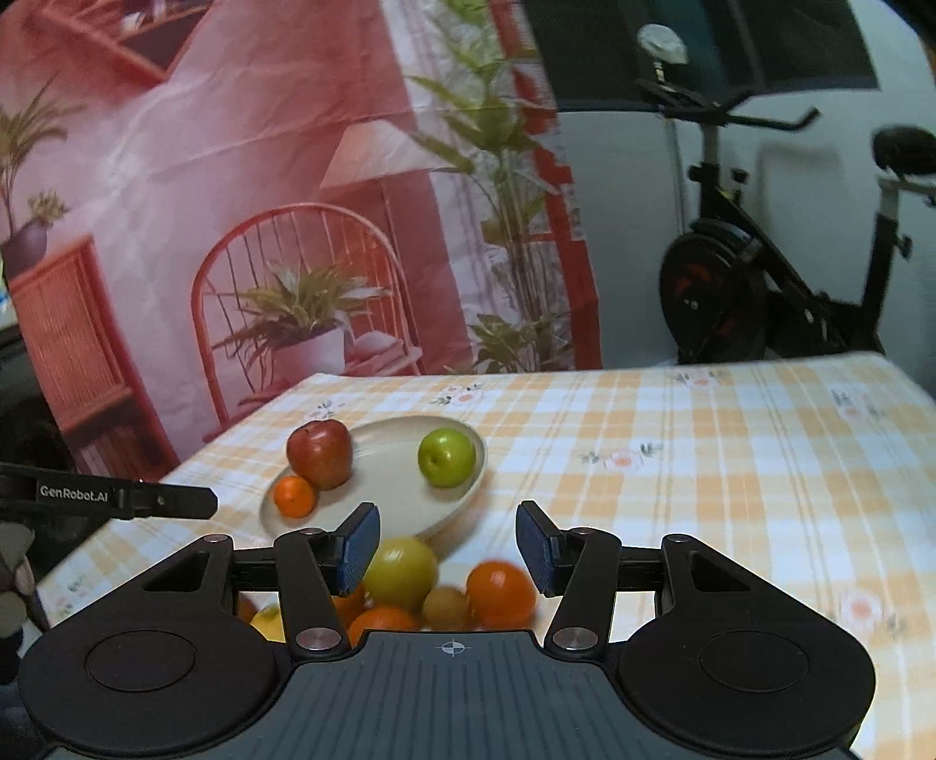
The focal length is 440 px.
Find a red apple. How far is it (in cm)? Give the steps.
Pixel: (320, 452)
Opposite edges: (319, 420), (319, 489)
Apparent span = 489 − 420 = 69 px
Actual span ≈ 6.0 cm
Distance from the camera = focal length × actual span ÷ apparent span = 440 × 6.0 ÷ 69 = 38.3 cm
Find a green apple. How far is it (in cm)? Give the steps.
Pixel: (446, 452)
Opposite edges: (446, 428), (446, 487)
Apparent span = 487 − 428 = 59 px
Actual span ≈ 4.6 cm
Distance from the camera = focal length × actual span ÷ apparent span = 440 × 4.6 ÷ 59 = 34.3 cm
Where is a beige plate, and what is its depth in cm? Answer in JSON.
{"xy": [388, 479], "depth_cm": 37.5}
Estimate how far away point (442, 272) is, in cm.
86.4
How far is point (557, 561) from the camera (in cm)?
9.8
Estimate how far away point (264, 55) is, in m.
0.56
